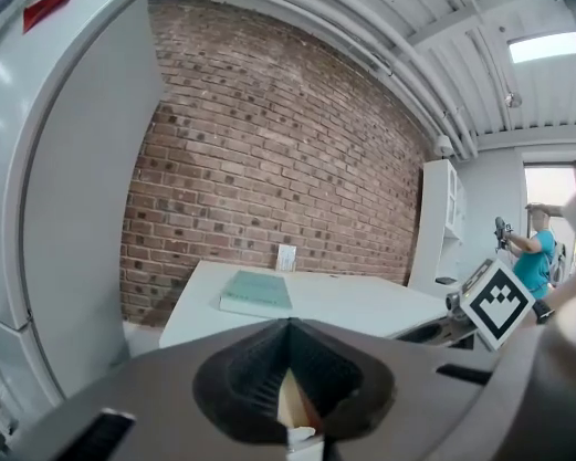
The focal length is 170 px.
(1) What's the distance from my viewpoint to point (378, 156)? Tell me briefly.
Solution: Point (378, 156) sits about 115.3 centimetres away.
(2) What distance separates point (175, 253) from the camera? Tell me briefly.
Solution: 66.3 centimetres or so.
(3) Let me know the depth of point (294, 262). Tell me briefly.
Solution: It's about 84.3 centimetres away.
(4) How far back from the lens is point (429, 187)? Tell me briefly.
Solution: Point (429, 187) sits about 130.1 centimetres away.
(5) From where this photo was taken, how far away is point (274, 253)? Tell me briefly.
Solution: Point (274, 253) sits about 86.0 centimetres away.
